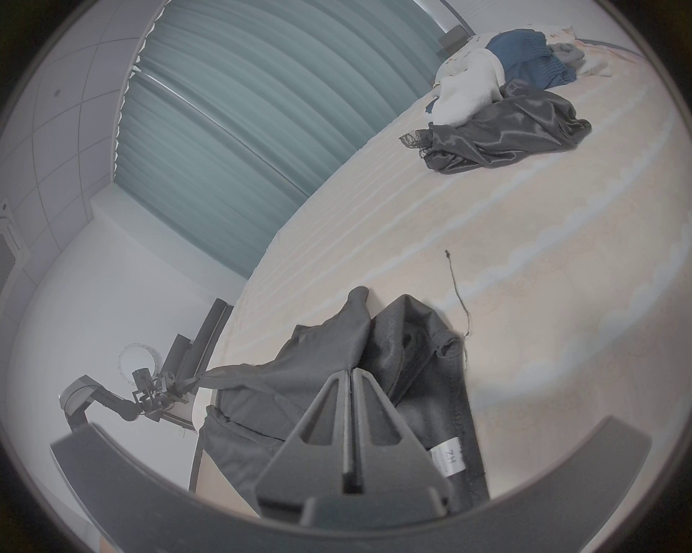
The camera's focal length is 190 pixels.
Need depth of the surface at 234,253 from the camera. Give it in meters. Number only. 2.16
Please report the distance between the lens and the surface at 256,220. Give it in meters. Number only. 1.81
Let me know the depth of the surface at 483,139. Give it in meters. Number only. 0.16
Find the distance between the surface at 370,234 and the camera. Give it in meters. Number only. 0.30
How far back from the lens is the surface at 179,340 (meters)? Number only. 1.61
